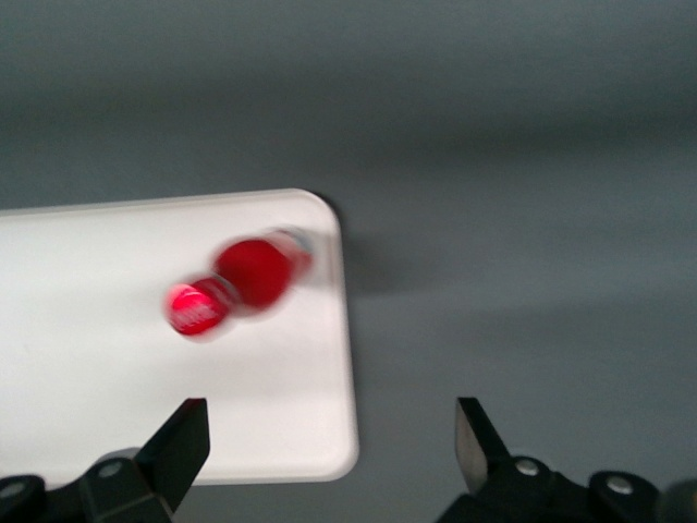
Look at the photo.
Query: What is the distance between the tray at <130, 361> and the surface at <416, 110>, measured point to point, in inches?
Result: 13.6
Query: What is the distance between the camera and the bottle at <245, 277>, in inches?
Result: 9.3
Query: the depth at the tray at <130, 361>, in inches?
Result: 15.4
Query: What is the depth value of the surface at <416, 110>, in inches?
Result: 13.7
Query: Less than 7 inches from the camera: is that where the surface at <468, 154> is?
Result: No
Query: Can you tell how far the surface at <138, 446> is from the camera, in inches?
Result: 15.9
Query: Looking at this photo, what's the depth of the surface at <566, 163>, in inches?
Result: 13.7
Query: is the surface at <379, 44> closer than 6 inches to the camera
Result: No
